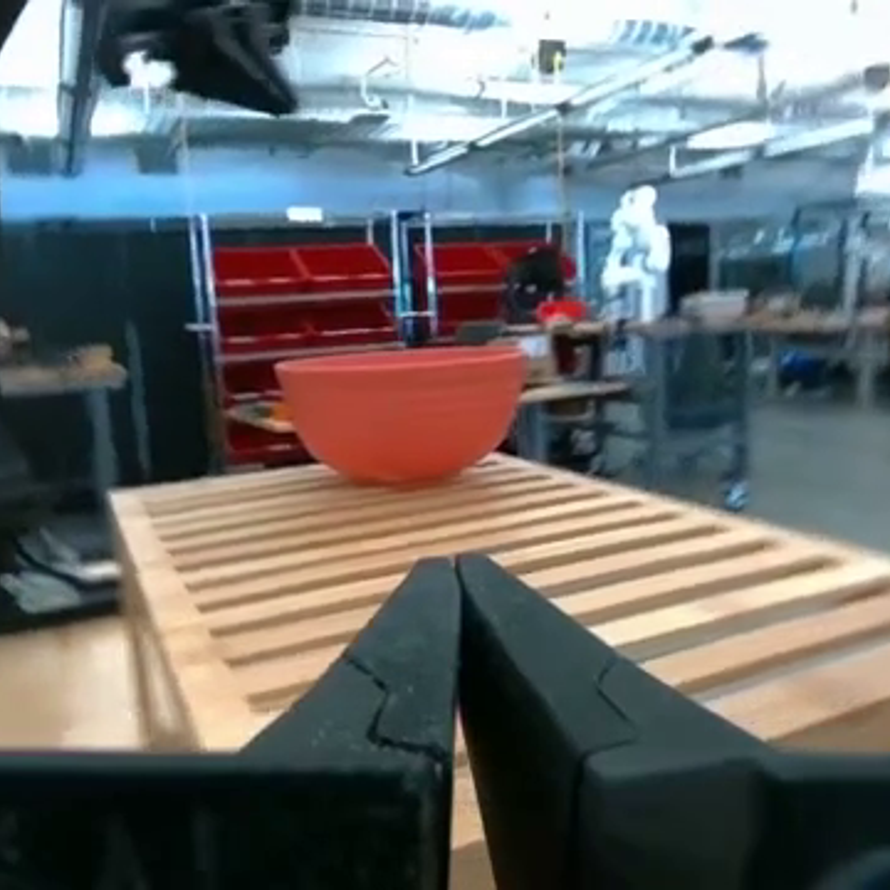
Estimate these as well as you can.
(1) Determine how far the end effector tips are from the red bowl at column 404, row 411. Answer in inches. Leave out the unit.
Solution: 12
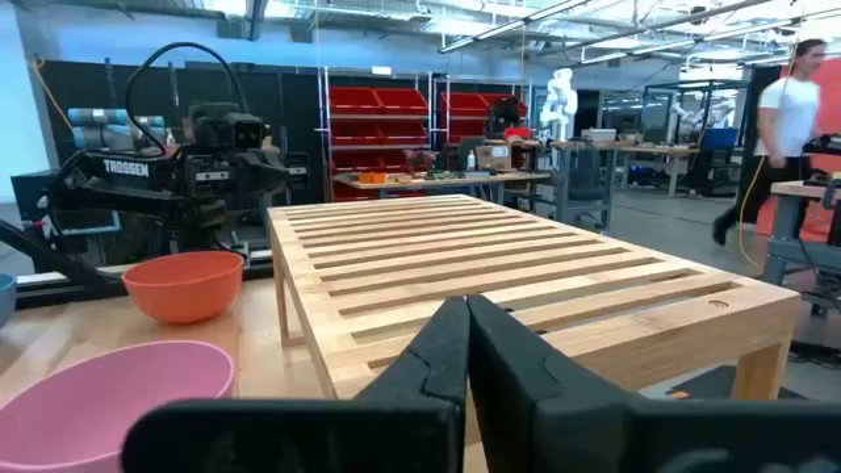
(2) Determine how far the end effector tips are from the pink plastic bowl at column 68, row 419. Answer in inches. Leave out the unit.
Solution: 15
